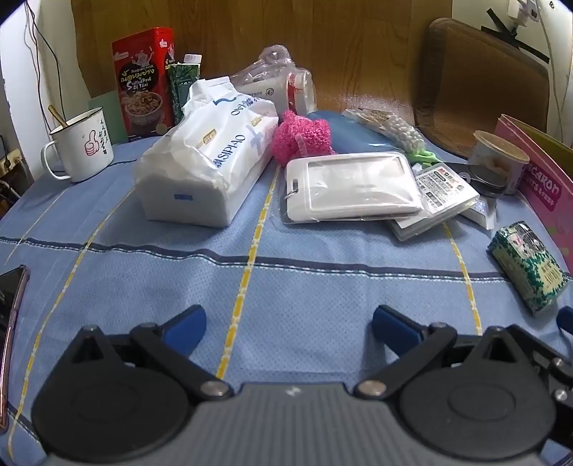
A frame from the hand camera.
| the spot at <423, 61> depth value | 0.361 m |
| Euclidean distance the spot at <202, 117> to the spot at <423, 61> | 0.432 m |
| the spot at <303, 118> depth | 0.243 m |
| Distance (the spot at <322, 42>, the spot at <314, 60>) | 0.038 m |
| distance camera to the spot at <187, 247> | 0.183 m |
| the spot at <459, 341> depth (from camera) | 0.078 m |
| the spot at <322, 42> depth | 0.369 m |
